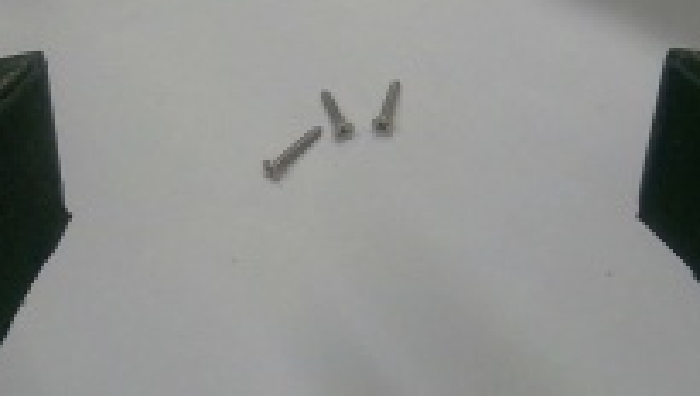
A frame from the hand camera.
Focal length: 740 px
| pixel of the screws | (x=343, y=128) |
